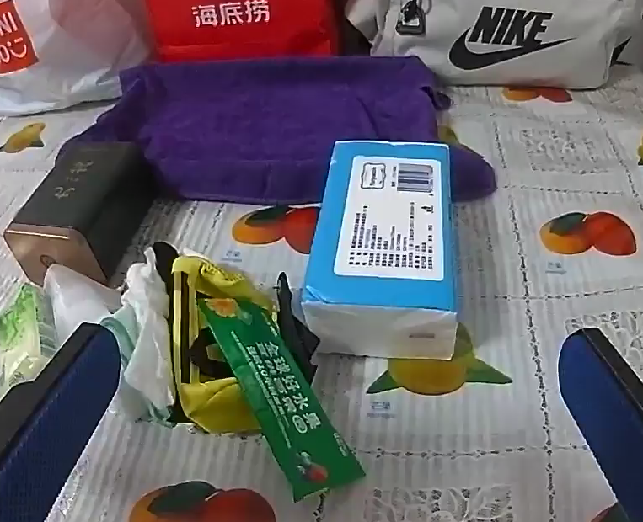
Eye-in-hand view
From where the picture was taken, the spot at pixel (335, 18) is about 57 centimetres away.
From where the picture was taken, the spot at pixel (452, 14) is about 50 centimetres away.
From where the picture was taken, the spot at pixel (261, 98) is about 57 centimetres away.
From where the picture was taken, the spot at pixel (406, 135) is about 47 centimetres away.
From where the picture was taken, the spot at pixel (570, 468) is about 26 centimetres away.
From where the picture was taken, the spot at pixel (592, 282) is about 35 centimetres away.
